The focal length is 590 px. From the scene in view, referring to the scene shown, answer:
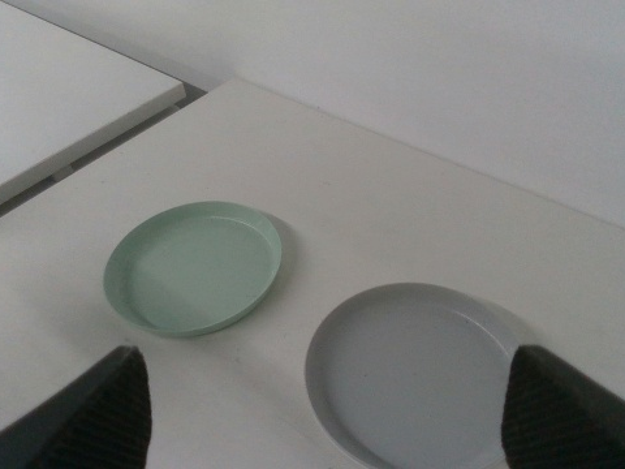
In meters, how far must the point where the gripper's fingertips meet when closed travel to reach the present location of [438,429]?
0.391

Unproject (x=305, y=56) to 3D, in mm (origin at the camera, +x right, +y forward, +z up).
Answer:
(-10, 787, 237)

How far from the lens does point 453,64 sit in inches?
24.91

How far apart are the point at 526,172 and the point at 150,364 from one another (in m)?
0.440

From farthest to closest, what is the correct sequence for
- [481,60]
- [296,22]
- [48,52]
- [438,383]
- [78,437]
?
[48,52]
[296,22]
[481,60]
[438,383]
[78,437]

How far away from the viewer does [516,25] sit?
564 millimetres

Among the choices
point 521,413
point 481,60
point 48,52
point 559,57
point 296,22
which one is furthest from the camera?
point 48,52

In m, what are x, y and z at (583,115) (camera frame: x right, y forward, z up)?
(0.256, 0.567, 0.113)

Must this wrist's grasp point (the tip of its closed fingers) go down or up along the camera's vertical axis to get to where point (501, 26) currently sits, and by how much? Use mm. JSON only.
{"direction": "up", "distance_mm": 231}

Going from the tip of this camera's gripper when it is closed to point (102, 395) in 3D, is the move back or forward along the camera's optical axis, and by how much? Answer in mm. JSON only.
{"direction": "back", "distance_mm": 25}

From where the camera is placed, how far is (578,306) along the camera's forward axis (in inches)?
21.58

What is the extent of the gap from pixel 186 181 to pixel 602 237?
1.533ft

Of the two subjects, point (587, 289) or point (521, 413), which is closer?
point (521, 413)

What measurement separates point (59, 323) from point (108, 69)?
19.86 inches

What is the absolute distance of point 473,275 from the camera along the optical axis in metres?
0.584

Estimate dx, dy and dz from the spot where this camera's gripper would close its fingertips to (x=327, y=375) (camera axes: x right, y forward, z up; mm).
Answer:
(10, 401, -93)

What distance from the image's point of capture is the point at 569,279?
0.571m

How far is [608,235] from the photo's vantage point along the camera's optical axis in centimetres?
60.4

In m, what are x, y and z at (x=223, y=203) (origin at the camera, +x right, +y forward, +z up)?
(-0.101, 0.665, 0.035)

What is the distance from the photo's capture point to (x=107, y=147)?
0.859 meters

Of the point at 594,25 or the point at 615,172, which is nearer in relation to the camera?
the point at 594,25

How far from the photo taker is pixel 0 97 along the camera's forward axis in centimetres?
91.3

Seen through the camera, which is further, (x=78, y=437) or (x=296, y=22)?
(x=296, y=22)

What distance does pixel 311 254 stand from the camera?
0.620 m

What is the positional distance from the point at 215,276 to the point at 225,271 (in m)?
0.012

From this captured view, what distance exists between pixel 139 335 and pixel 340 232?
0.232 metres

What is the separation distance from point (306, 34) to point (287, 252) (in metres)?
0.308
